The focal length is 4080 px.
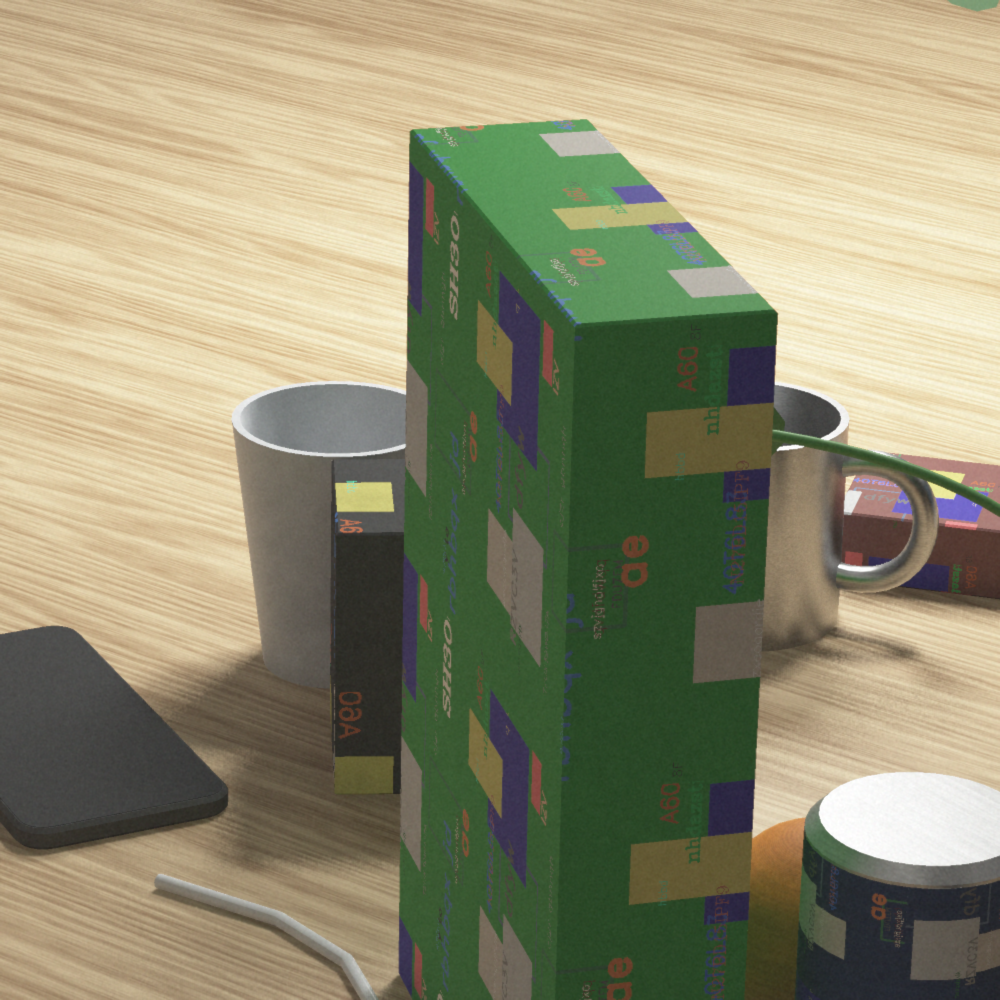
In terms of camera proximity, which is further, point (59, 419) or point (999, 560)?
point (59, 419)

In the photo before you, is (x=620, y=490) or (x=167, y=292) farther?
(x=167, y=292)

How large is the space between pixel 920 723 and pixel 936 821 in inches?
13.68

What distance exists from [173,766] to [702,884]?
0.349m

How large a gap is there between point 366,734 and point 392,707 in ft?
0.044

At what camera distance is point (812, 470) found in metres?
1.517

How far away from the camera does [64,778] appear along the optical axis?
140.7 cm

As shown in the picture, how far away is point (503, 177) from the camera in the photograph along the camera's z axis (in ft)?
3.781

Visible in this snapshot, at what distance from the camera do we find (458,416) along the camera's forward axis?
1165 millimetres

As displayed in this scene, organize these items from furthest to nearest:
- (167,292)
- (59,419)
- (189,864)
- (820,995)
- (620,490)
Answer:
(167,292) > (59,419) > (189,864) > (820,995) > (620,490)

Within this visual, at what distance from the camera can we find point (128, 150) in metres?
2.105

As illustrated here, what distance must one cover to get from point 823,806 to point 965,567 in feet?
1.497

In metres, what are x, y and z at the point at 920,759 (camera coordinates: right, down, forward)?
(0.150, 0.092, 1.454)

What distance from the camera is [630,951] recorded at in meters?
1.114

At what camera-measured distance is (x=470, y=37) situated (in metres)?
2.317

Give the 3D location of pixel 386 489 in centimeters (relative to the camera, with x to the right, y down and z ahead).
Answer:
(-3.9, -0.4, 141.8)

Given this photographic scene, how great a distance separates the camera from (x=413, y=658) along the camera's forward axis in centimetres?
124.4
